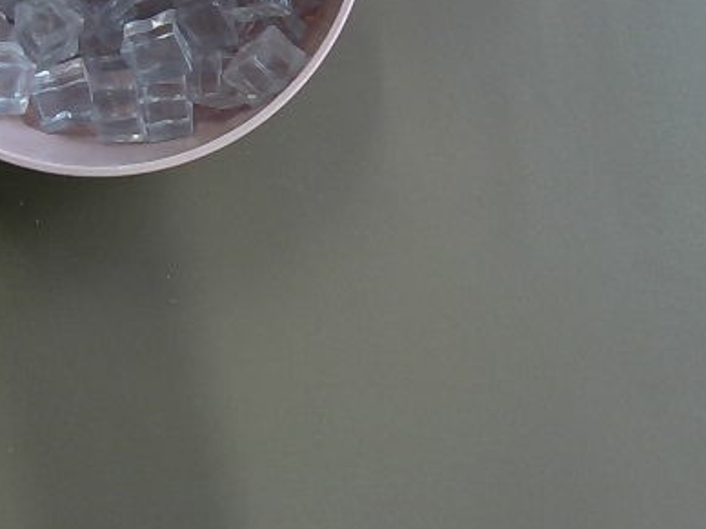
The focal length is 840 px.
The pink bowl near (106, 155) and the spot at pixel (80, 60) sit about 4.3 centimetres from each other.
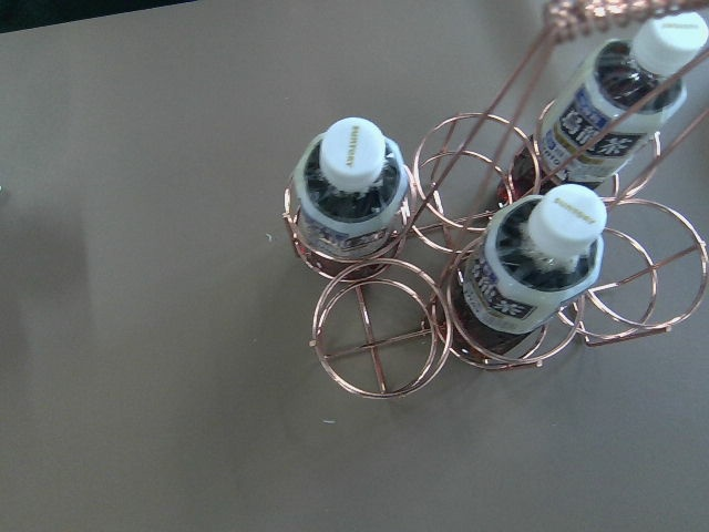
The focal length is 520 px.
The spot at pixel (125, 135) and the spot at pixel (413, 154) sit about 26.9 centimetres from each other.
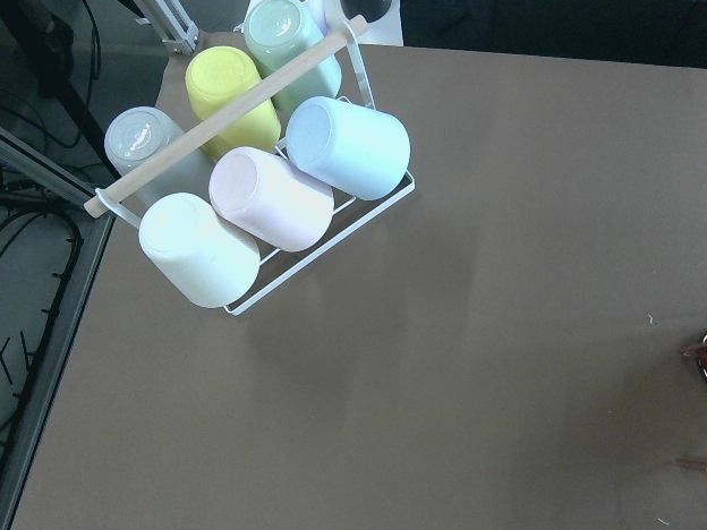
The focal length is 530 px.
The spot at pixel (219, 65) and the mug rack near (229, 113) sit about 5.7 centimetres from each other.
